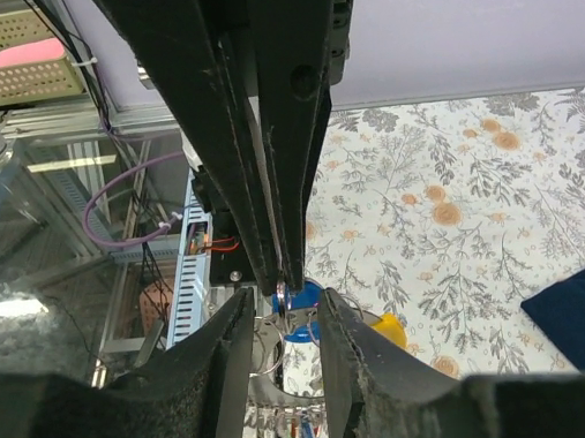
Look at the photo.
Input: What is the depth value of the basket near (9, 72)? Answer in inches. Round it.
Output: It's roughly 34in from the lens.
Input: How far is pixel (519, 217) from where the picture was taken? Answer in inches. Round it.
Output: The camera is 24in from pixel (519, 217).
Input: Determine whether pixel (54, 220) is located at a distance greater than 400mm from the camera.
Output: yes
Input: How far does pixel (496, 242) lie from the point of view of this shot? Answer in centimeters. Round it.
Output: 59cm or so.
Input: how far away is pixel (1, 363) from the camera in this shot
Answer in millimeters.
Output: It's roughly 543mm from the lens.
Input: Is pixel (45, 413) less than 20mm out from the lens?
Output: no
